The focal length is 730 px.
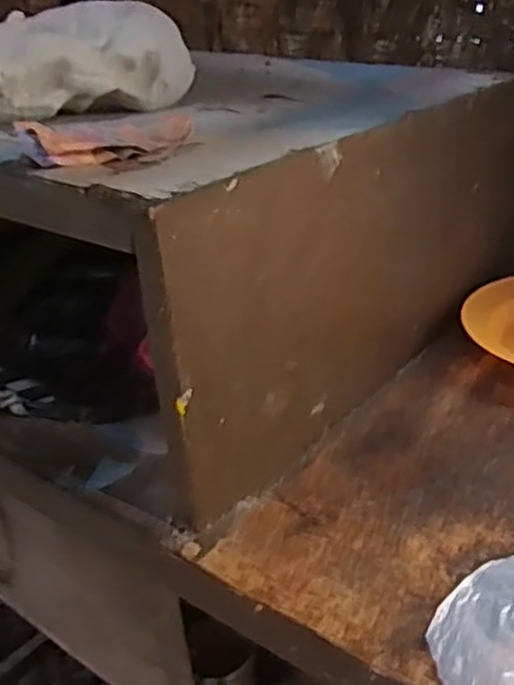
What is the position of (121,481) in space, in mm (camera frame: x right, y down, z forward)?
(-103, 110, 600)

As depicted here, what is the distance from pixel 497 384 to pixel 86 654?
0.510 meters

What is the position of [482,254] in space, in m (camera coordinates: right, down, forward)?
(0.244, -0.094, 0.763)

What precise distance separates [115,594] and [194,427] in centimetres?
26.7

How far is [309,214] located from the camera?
1.728 ft

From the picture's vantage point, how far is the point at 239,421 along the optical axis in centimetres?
52.6

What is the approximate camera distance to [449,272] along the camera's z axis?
2.387 ft

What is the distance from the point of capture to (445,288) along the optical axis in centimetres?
72.9

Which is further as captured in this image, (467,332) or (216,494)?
(467,332)

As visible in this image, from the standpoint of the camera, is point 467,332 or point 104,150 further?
point 467,332

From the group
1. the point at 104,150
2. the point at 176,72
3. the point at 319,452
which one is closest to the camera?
the point at 104,150

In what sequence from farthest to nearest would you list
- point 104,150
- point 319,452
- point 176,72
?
point 176,72, point 319,452, point 104,150

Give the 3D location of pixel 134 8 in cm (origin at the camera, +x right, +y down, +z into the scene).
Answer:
(-10.2, -28.8, 66.0)

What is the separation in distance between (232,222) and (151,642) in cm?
40.7

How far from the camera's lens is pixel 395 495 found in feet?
1.786

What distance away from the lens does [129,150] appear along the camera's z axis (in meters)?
0.515

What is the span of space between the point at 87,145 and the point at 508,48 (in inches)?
26.72

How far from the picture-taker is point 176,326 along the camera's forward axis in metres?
0.454

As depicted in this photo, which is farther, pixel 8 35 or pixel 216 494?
pixel 8 35

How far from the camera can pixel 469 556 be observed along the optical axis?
1.566ft

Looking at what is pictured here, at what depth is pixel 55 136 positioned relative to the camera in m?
0.495

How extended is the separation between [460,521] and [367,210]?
25.3 centimetres

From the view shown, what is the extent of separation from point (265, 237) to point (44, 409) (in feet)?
0.989
